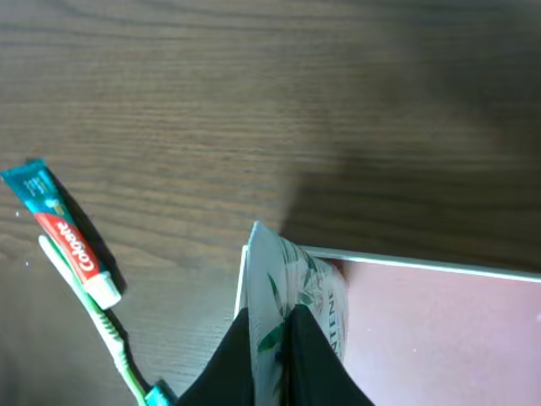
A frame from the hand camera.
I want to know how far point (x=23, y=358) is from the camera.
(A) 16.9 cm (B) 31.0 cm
(B)
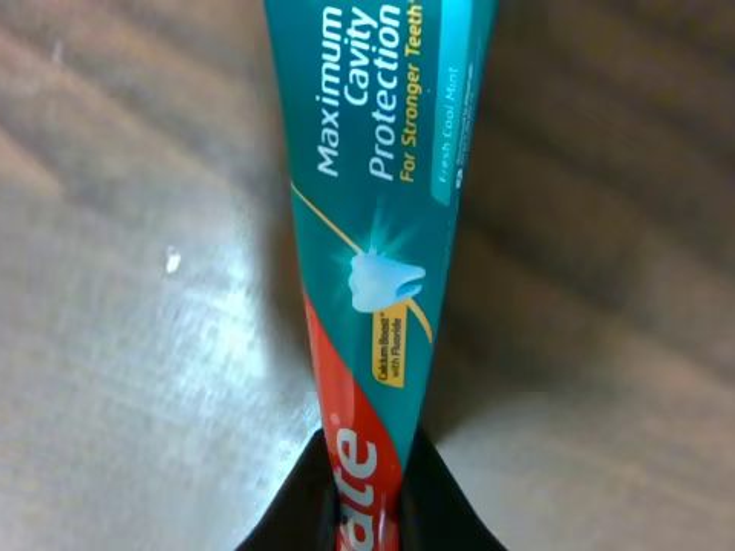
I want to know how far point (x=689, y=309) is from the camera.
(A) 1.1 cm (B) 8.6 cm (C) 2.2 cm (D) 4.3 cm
(B)
